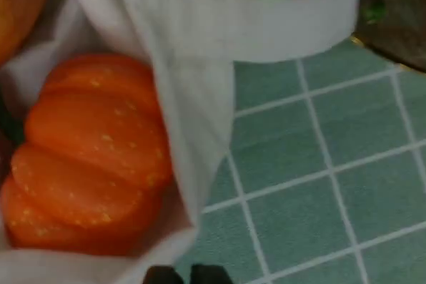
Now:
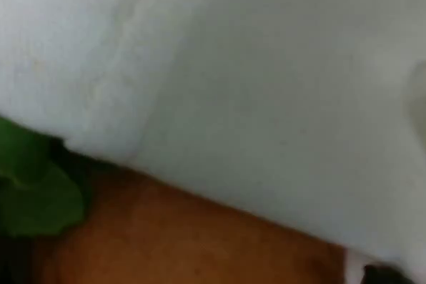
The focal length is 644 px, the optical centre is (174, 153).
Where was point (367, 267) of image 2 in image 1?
on the gripper
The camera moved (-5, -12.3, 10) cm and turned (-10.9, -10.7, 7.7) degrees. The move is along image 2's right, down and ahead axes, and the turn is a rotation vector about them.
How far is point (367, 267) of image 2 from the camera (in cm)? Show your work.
Match in image 1: it moves with the camera, so can't triangulate
Estimated depth ≈ 11.5 cm
